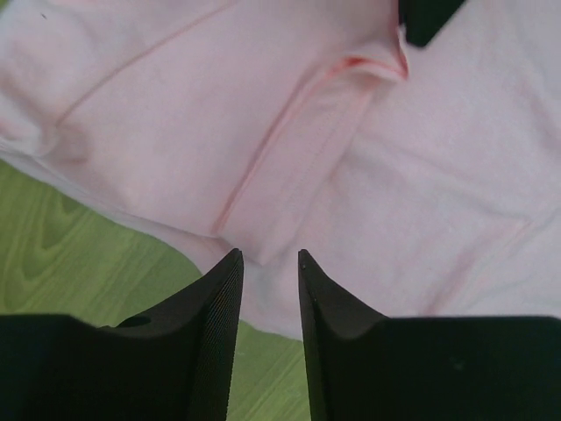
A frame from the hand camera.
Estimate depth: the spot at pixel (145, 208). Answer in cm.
About 20.2 centimetres.

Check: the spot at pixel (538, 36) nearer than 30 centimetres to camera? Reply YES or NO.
YES.

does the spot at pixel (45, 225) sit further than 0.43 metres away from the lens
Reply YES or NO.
NO.

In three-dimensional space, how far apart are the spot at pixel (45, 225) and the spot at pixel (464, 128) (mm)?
About 254 millimetres.

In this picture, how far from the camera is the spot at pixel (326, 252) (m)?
About 0.217 metres.

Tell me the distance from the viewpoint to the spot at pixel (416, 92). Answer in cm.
About 19.4 centimetres.

